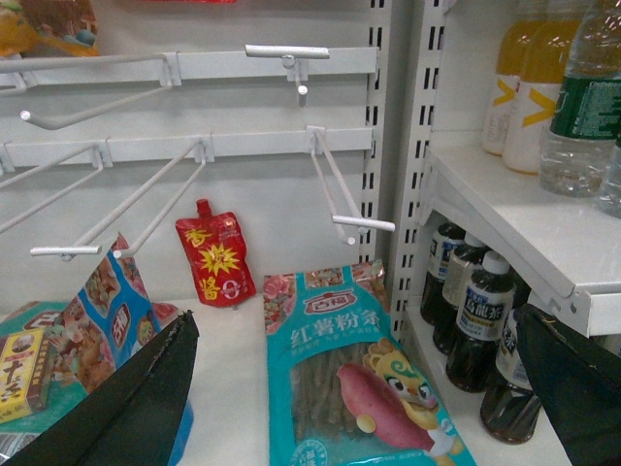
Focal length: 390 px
### Does the teal noodle bag at (360,379) sit on the left-hand side of the gripper in this picture?
A: Yes B: No
B

### How far must you still advance to be level with the teal noodle bag at (360,379)?
A: 35.8 centimetres B: 22.6 centimetres
B

### on the wrist cam picture how far up or down is the teal noodle bag at (360,379) from where the fingers aim
A: 28.5 centimetres down B: 28.5 centimetres up
A

